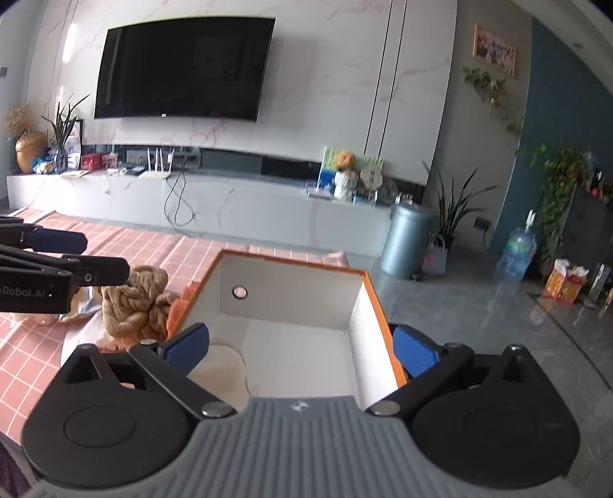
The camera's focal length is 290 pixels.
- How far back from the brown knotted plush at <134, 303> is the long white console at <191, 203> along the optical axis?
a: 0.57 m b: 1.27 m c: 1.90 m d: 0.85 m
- b: 1.27 m
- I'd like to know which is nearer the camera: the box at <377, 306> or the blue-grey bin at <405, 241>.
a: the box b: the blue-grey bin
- a: the box
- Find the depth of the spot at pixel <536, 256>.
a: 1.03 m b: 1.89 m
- b: 1.89 m
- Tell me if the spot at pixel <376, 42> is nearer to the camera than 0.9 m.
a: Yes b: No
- b: No
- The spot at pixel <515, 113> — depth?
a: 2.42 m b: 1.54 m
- b: 1.54 m
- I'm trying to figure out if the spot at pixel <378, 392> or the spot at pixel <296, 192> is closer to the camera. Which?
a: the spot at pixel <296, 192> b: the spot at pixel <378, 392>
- b: the spot at pixel <378, 392>
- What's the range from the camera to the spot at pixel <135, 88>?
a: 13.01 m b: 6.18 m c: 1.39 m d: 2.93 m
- c: 1.39 m
